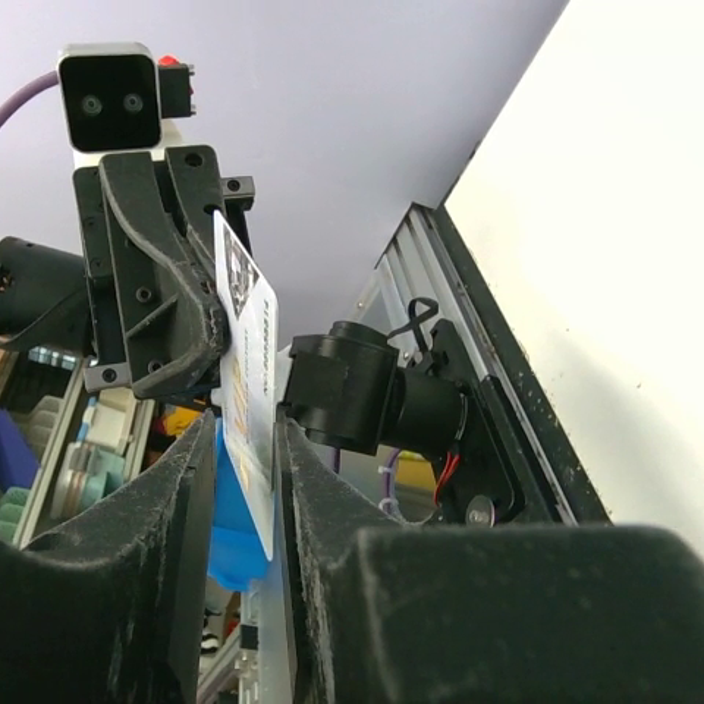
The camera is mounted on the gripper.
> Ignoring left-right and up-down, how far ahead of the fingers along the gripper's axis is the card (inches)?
0.6 in
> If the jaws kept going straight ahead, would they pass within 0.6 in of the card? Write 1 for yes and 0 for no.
0
